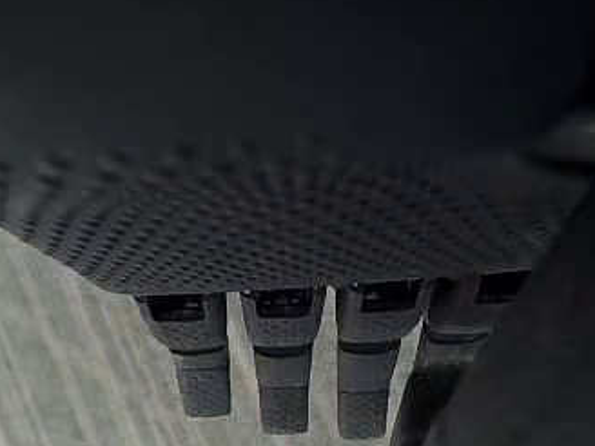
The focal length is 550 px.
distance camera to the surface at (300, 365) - 13.1 cm
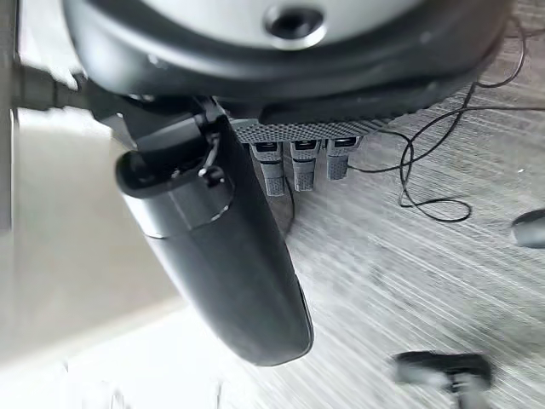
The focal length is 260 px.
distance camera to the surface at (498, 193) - 51.0 cm
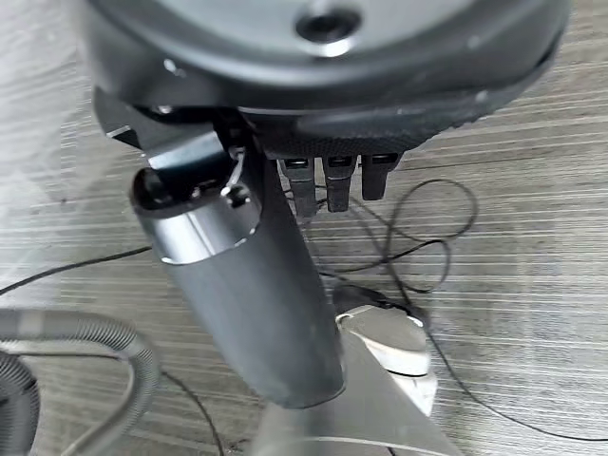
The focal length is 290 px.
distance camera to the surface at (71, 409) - 80.3 cm
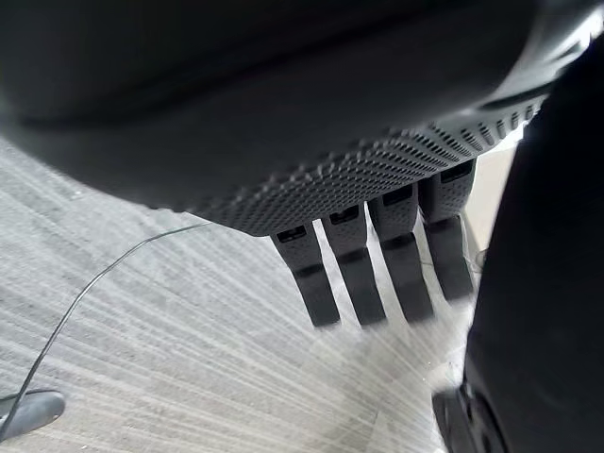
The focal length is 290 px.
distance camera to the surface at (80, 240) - 57.5 cm
